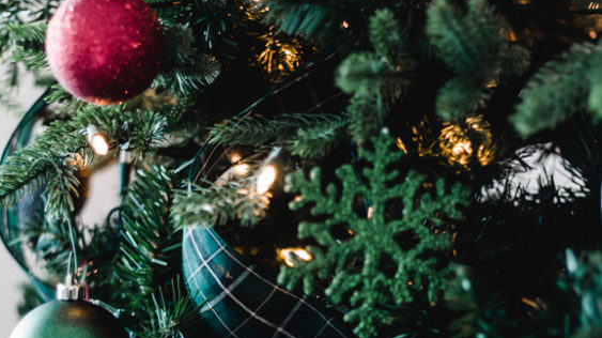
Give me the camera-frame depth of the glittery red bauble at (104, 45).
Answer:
64.9 cm
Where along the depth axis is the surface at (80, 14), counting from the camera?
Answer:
65.5 cm
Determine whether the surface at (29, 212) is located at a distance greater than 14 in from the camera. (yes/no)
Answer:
yes
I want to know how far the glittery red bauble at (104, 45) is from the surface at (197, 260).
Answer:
14.1 cm
